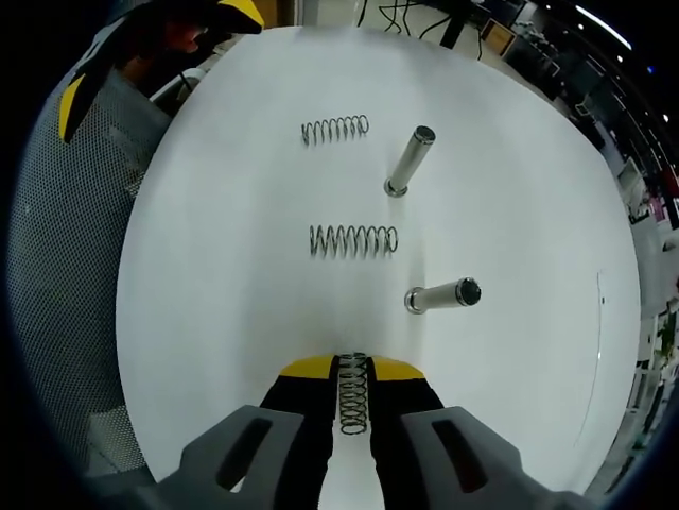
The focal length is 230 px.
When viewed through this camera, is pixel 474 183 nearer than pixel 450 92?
Yes

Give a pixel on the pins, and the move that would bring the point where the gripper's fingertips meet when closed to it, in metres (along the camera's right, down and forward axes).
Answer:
[408, 162], offset (0.031, -0.119, -0.006)

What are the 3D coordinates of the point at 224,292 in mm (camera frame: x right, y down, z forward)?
(-78, 21, 126)

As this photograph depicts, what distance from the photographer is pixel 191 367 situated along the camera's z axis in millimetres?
111

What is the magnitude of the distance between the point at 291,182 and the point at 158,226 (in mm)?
116

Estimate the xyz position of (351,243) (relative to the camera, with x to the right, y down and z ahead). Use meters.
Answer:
(0.002, -0.010, 0.142)

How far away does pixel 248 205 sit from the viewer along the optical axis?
141 mm

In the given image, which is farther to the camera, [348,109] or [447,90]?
[447,90]

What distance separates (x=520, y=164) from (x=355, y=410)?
0.954ft

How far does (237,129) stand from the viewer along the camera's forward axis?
15.7cm

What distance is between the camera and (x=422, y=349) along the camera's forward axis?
5.14 inches

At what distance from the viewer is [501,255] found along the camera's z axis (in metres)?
0.154

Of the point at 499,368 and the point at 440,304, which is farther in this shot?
the point at 499,368

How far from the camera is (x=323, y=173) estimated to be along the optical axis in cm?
15.3

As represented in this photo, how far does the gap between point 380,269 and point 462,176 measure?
0.113m

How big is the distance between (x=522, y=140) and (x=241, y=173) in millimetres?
337

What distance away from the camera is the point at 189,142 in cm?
15.1

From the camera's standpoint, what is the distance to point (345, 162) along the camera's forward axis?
157 millimetres
